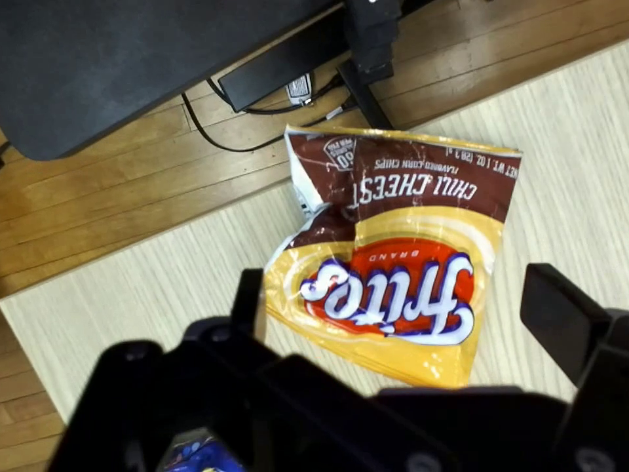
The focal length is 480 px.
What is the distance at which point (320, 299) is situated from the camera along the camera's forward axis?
9.28 inches

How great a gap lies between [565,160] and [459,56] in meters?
0.72

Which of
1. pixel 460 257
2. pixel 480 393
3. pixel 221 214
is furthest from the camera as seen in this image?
pixel 221 214

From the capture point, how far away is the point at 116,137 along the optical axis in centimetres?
100.7

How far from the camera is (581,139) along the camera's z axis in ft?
0.83

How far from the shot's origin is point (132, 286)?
0.29 metres

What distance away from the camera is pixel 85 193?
40.67 inches

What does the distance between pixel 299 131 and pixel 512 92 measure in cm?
11.2

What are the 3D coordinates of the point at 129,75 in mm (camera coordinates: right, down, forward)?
(-92, -80, 238)

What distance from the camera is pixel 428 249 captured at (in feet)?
0.78

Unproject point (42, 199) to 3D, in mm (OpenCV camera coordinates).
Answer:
(-599, -80, 1044)

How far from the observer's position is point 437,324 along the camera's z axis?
9.29 inches

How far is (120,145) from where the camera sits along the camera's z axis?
1008 mm

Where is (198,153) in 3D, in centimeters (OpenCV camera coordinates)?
(-24.3, -17.3, 99.7)

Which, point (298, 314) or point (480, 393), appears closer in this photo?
point (480, 393)

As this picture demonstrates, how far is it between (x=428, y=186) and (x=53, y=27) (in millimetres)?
200

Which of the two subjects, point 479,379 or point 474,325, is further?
point 479,379

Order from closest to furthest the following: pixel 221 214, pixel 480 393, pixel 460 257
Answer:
pixel 480 393
pixel 460 257
pixel 221 214

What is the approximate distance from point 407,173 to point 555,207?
0.09m

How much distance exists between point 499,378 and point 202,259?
0.19 meters

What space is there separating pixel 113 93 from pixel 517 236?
22.5 cm

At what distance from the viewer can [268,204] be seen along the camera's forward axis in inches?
10.63

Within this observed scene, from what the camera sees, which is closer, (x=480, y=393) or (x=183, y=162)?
(x=480, y=393)
